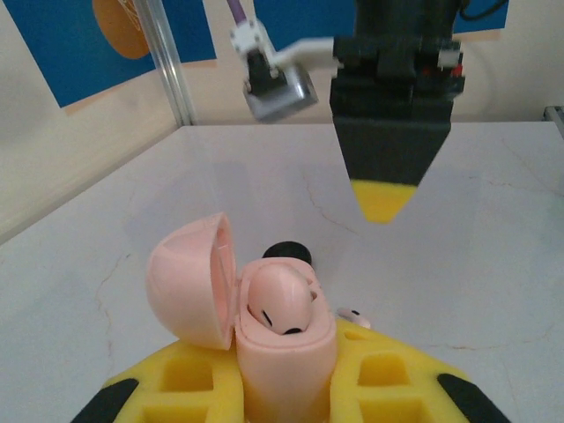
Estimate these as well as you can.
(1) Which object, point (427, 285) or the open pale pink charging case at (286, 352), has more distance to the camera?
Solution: Point (427, 285)
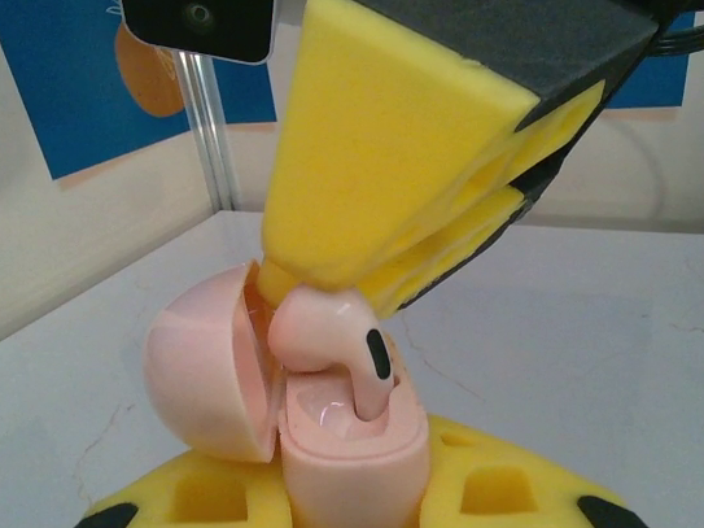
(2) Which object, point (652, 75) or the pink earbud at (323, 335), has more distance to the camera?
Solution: Point (652, 75)
